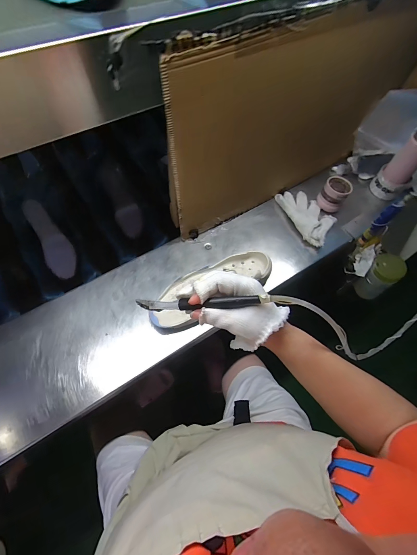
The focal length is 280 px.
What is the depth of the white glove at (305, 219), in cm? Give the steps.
Edge pixels: (274, 196), (325, 240)
Real span parallel to the image plane: about 17.6 cm
Span in pixels = sqrt((325 - 274)^2 + (240 - 196)^2) = 67 px
Depth = focal length * real span / span in pixels = 280 * 17.6 / 67 = 73.6 cm
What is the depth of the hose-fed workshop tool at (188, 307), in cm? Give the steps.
Edge pixels: (139, 306), (270, 301)
Real span parallel to the image plane: about 15.9 cm
Span in pixels = sqrt((270 - 139)^2 + (306 - 301)^2) = 131 px
Depth = focal length * real span / span in pixels = 280 * 15.9 / 131 = 34.0 cm
